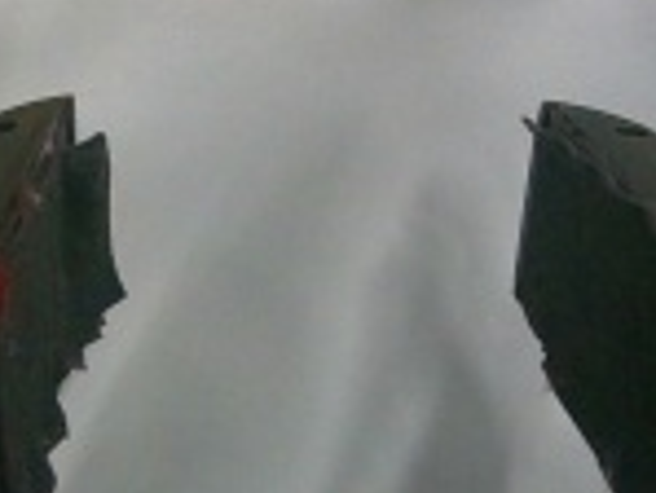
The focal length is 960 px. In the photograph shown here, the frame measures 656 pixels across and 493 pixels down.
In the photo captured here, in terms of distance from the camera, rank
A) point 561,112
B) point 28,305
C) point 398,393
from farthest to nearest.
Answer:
point 398,393
point 561,112
point 28,305

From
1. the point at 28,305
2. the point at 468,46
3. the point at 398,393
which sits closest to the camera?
the point at 28,305

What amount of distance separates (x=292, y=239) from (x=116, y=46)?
0.045m

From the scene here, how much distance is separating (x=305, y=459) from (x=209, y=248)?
0.032m

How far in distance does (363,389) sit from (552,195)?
0.040 meters

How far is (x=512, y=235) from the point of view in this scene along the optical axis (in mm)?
138

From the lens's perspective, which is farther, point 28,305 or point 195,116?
point 195,116

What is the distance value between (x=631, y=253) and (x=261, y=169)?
6.8 cm

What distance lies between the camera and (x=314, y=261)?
132 millimetres

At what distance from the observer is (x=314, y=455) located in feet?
0.389

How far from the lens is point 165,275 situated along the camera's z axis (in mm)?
129

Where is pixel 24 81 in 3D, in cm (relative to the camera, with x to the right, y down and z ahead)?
(-4.7, -2.6, 14.3)

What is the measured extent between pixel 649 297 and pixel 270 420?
0.055 meters

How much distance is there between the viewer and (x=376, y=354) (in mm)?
126

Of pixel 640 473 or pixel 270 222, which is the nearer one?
pixel 640 473

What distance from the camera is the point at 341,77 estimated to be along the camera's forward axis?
0.492 ft

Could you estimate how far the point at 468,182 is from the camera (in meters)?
0.142

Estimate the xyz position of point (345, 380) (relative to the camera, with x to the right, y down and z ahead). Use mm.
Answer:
(2, 17, 124)

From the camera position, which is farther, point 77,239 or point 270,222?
point 270,222

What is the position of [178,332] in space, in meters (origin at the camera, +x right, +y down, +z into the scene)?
(-0.020, 0.011, 0.125)

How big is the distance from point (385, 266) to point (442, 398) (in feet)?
0.064

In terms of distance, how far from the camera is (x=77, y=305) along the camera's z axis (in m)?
0.095

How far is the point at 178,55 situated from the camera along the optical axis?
149 mm
